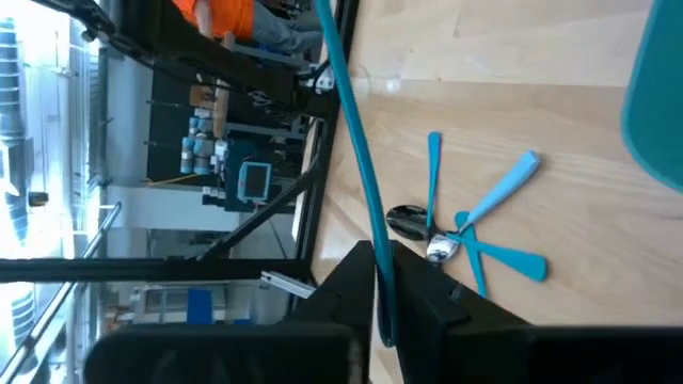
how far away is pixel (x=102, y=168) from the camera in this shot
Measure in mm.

4398

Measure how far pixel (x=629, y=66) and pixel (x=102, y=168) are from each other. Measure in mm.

5310

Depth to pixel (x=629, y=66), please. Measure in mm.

222

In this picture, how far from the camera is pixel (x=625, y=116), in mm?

151

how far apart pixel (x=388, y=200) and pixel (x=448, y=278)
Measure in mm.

411

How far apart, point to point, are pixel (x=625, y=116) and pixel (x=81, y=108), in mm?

4959

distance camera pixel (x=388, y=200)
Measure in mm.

486

